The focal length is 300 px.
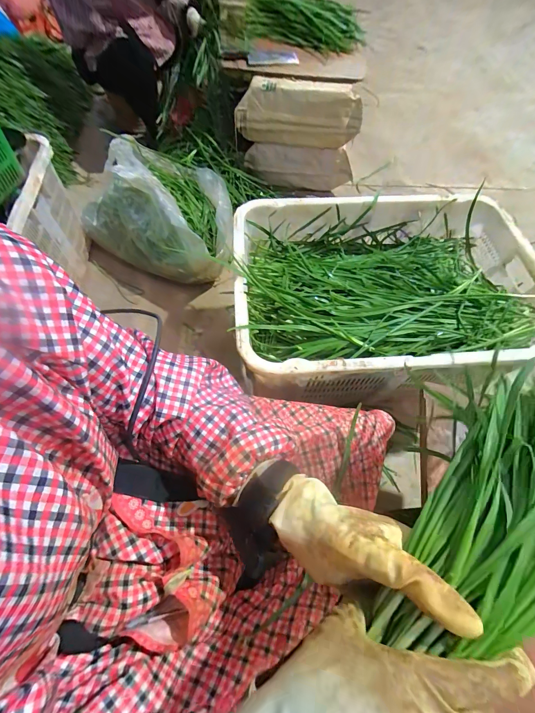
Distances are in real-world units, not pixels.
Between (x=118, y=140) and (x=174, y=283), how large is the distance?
0.54 metres

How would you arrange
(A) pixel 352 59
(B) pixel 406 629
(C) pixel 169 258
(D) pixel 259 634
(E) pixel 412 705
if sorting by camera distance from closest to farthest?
(E) pixel 412 705, (B) pixel 406 629, (D) pixel 259 634, (C) pixel 169 258, (A) pixel 352 59

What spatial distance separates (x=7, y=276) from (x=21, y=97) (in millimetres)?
1765

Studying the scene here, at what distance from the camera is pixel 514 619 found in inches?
7.46

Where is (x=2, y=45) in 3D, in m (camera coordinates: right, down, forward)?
(-1.145, -1.341, 1.308)

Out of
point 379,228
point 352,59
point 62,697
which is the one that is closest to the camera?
point 62,697

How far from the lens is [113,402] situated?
0.27 metres

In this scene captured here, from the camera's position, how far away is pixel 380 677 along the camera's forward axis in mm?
173

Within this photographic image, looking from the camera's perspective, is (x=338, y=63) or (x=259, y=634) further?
(x=338, y=63)

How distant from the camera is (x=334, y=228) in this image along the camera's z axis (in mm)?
831

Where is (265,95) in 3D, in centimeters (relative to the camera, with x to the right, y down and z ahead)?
(-0.9, -100.2, 116.3)

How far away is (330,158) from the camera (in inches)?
49.66

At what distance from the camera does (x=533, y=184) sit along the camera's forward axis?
1499 mm

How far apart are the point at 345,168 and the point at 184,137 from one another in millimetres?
736

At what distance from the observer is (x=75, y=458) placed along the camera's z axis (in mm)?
237

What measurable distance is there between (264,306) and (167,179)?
0.69m

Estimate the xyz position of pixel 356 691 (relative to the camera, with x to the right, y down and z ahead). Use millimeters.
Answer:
(50, 190, 172)

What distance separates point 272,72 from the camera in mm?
1175

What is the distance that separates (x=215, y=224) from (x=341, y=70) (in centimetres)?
89.1

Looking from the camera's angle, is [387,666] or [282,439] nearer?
[387,666]

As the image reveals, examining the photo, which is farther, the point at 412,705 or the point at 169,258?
the point at 169,258

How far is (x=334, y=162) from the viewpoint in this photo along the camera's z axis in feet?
4.17

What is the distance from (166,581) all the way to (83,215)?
1249 millimetres
